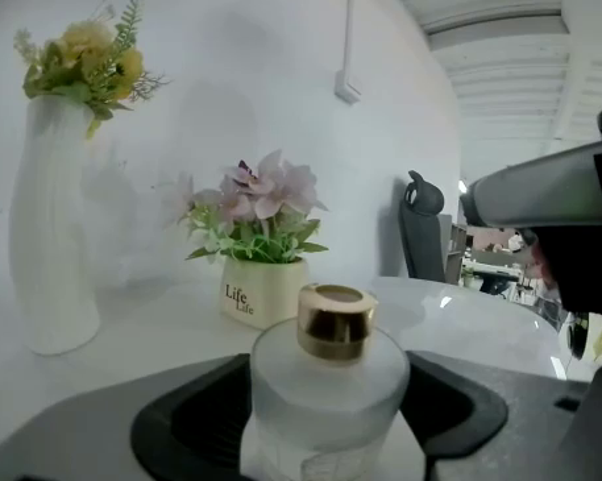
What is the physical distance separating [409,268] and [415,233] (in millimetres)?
140

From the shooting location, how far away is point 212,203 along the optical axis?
18.8 centimetres

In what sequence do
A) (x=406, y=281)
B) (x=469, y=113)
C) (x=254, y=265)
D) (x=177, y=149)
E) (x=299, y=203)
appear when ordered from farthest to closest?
1. (x=469, y=113)
2. (x=406, y=281)
3. (x=177, y=149)
4. (x=254, y=265)
5. (x=299, y=203)

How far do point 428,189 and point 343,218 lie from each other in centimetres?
48.0

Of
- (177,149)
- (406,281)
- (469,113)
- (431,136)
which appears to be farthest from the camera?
(469,113)

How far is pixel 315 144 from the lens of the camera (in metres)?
0.518

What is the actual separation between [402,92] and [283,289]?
3.626ft

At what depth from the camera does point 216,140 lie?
369 mm

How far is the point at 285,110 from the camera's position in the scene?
0.449 meters

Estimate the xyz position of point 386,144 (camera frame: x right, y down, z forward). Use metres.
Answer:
(0.340, -0.405, 0.737)

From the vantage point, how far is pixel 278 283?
0.725 feet

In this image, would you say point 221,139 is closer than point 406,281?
Yes

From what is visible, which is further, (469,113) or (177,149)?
(469,113)

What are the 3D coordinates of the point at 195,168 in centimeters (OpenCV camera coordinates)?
(-19.9, -13.7, 35.3)

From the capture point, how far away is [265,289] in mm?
220

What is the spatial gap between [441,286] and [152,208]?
0.666 metres

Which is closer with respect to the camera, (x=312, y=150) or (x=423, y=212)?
(x=312, y=150)

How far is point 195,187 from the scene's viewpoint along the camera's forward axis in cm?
35.7

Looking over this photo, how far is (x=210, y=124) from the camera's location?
356mm

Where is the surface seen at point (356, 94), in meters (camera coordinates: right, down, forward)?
(0.158, -0.464, 0.540)

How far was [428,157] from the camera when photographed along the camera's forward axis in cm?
106.2

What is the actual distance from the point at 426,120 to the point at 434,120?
8.15 inches

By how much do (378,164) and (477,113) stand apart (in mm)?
2740
